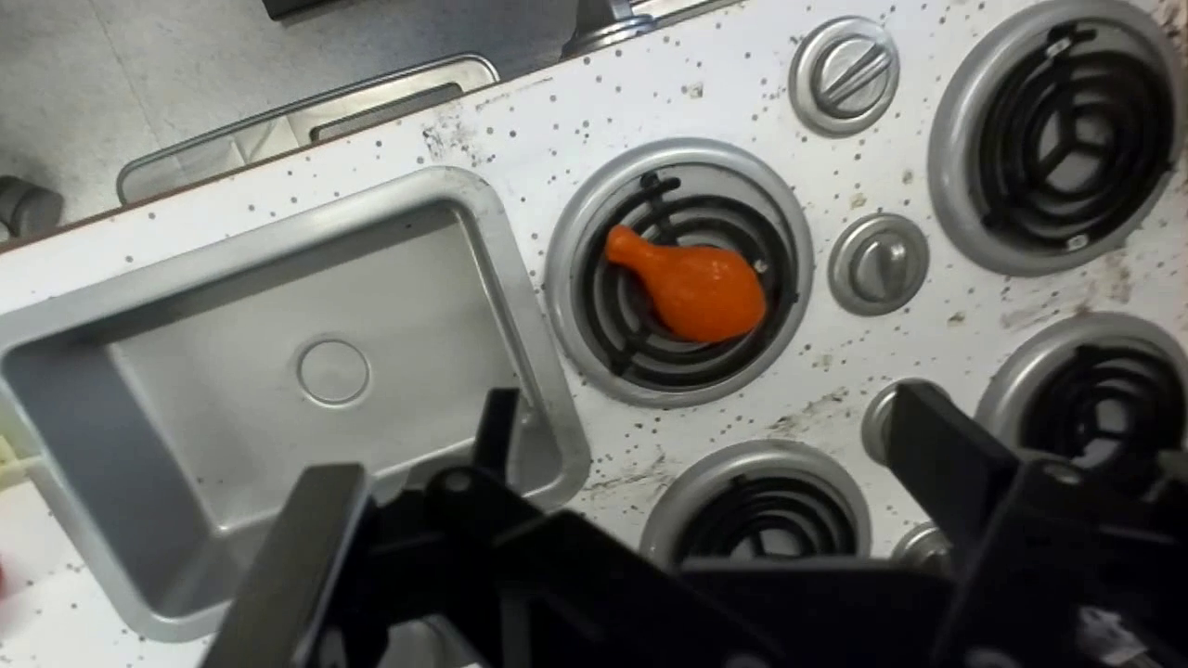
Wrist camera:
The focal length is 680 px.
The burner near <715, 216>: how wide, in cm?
Best guess: 12.9 centimeters.
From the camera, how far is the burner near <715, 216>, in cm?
31.6 centimeters from the camera.
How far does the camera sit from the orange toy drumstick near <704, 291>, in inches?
It's roughly 12.0 inches from the lens.
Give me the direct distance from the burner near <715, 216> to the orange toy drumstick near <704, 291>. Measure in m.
They're about 0.038 meters apart.
